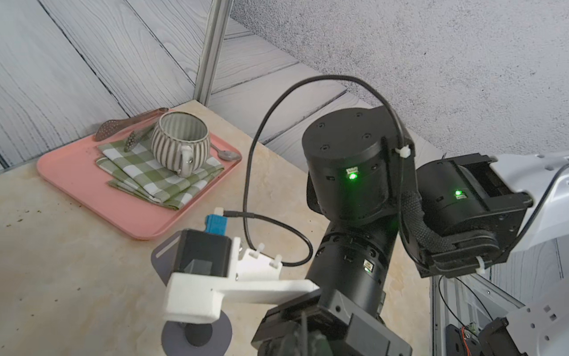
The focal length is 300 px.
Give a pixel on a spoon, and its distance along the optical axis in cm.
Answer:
(227, 155), 64.0 cm

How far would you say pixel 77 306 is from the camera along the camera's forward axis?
1.168ft

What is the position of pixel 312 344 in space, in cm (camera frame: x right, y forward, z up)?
(0.8, 8.7, -4.5)

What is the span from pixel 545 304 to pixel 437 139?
35.7 centimetres

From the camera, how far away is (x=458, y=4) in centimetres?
53.2

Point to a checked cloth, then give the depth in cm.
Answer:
(153, 185), 50.1 cm

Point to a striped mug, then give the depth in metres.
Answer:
(179, 142), 0.504 metres

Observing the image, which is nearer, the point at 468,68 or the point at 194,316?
the point at 194,316

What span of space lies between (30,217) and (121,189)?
112 mm

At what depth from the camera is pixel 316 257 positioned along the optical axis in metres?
0.217

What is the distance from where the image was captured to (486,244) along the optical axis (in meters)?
0.190

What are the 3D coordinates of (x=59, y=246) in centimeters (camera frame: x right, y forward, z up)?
(-28.7, 39.5, -8.1)

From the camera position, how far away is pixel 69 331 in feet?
1.105

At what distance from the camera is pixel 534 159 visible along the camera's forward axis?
22.2 cm

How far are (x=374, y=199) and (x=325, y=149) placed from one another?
0.044m

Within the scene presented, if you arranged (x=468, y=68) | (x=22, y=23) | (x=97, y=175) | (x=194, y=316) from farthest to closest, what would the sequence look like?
(x=468, y=68) → (x=97, y=175) → (x=22, y=23) → (x=194, y=316)

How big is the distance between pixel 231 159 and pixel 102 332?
36.5 cm

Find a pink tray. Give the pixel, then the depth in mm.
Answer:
[70, 171], 469 mm

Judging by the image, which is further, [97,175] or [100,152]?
[100,152]

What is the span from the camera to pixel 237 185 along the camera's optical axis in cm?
60.7

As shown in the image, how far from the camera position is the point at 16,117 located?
43.7 cm
